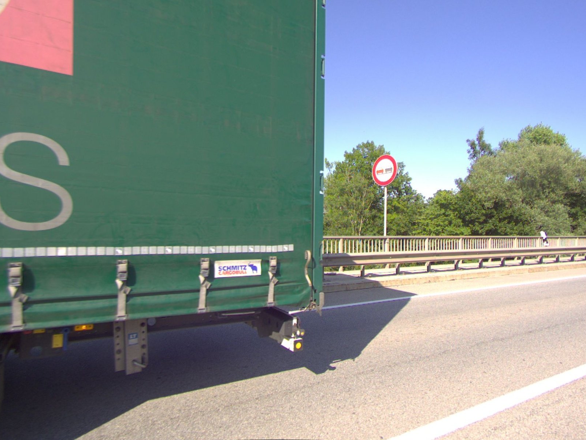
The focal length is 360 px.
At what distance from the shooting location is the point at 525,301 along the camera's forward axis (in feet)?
23.9

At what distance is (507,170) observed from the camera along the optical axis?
140 feet

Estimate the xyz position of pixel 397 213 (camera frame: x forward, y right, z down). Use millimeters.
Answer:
(62941, 17918, -1048)

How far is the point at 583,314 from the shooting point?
6383 mm

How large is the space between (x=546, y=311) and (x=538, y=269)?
7369mm

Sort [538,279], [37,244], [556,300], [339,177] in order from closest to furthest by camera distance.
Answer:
[37,244]
[339,177]
[556,300]
[538,279]

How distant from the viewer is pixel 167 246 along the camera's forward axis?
2425mm

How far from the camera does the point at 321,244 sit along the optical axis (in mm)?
3238

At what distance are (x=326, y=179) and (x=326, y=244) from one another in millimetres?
565

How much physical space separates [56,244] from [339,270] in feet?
7.24

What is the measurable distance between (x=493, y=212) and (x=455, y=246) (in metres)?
32.7

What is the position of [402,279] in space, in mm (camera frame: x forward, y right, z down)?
(9502, 2856, 1503)

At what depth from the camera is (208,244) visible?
2637 millimetres

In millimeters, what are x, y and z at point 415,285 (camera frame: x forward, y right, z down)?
(8887, 2981, 1536)

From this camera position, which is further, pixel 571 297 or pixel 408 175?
pixel 408 175

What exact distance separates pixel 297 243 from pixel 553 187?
45441 millimetres

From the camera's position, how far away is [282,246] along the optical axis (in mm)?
3013

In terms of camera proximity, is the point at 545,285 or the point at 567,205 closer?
the point at 545,285

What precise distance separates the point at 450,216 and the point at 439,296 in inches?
1535

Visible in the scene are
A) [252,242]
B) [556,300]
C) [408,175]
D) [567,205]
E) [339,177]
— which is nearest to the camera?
[252,242]

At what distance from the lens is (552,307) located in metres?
6.87

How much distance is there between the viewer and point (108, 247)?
7.37 ft

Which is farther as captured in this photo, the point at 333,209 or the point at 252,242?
the point at 333,209
